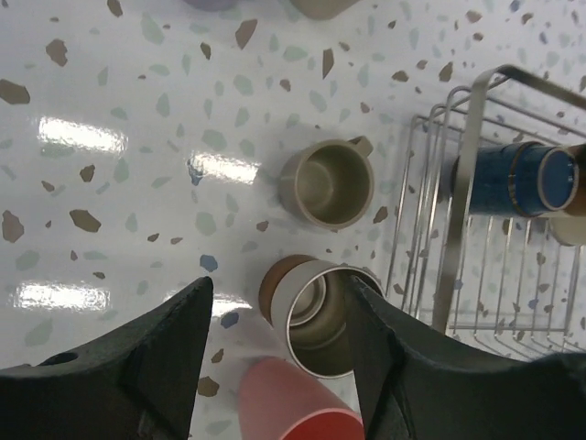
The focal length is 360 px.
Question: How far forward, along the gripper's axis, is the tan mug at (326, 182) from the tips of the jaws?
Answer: Projected onto the approach axis, the distance from the fingertips to the tan mug at (326, 182) comes to 15.1 cm.

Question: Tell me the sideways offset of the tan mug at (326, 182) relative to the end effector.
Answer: Measured sideways from the fingers, the position of the tan mug at (326, 182) is 3.3 cm to the right.

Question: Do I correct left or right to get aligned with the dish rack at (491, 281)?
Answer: Measured against the claw, the dish rack lies right.

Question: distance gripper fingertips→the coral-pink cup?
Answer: Distance from the claw tips to the coral-pink cup is estimated at 11.8 cm.

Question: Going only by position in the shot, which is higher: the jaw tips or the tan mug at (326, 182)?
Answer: The tan mug at (326, 182) is higher in the shot.

